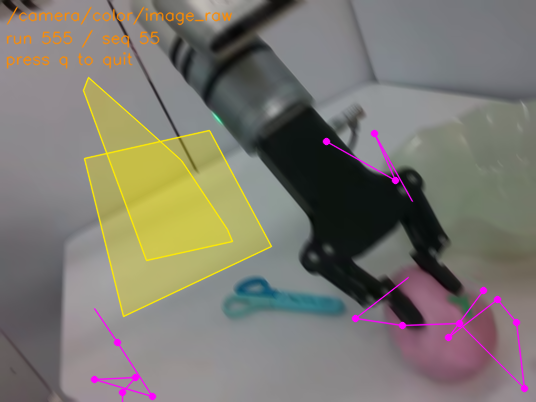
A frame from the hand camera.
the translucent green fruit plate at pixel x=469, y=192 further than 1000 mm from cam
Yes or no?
No
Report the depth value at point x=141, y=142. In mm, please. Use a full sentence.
Point x=141, y=142 appears at a camera distance of 828 mm.
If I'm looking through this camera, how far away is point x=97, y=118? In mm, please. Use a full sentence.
Looking through the camera, point x=97, y=118 is about 791 mm away.
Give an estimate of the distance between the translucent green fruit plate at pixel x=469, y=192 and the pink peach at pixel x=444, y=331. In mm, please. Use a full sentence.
A string stretched from the translucent green fruit plate at pixel x=469, y=192 to the pink peach at pixel x=444, y=331 would measure 219 mm.
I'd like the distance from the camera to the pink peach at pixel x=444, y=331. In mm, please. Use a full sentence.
Seen from the camera, the pink peach at pixel x=444, y=331 lies at a depth of 301 mm.
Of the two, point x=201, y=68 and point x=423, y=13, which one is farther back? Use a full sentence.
Of point x=201, y=68 and point x=423, y=13, the more distant from the viewpoint is point x=423, y=13.
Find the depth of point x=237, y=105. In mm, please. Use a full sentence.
The distance from the camera to point x=237, y=105 comes out to 307 mm.
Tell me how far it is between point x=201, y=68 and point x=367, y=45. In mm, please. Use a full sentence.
From point x=201, y=68 to point x=367, y=45 it is 640 mm.
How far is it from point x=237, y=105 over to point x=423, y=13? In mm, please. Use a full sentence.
The distance from point x=237, y=105 to point x=423, y=13 is 513 mm.
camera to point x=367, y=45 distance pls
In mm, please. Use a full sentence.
The distance from the camera to point x=367, y=45 is 887 mm.
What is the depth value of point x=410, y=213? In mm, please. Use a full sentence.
The distance between the lens and point x=410, y=213 is 305 mm.
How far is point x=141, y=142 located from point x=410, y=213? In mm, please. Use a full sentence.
The distance separating point x=141, y=142 and point x=410, y=213 is roughly 611 mm.
